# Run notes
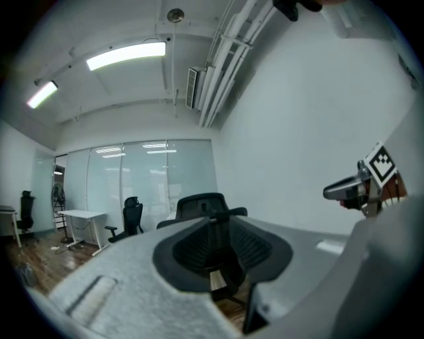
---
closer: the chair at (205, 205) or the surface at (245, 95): chair at (205, 205)
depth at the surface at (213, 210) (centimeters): 48.4
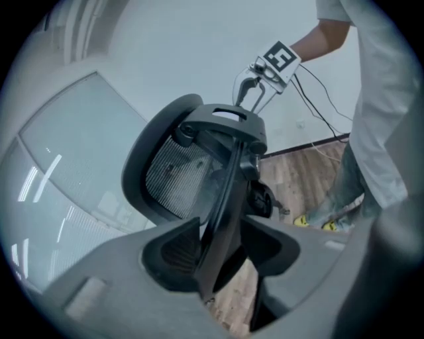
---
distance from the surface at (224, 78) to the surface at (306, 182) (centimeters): 122.8
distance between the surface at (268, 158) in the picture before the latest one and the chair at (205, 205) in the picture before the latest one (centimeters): 97.6
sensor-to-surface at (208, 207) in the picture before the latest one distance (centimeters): 47.6
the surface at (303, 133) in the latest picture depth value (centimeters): 85.2
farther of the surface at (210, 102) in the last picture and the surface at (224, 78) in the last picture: surface at (210, 102) in the last picture
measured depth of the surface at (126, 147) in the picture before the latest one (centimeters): 174.6
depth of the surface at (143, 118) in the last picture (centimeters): 89.2
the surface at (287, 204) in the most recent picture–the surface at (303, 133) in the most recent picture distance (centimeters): 77.7
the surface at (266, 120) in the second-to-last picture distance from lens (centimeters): 106.8
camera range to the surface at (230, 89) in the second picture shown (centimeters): 76.0
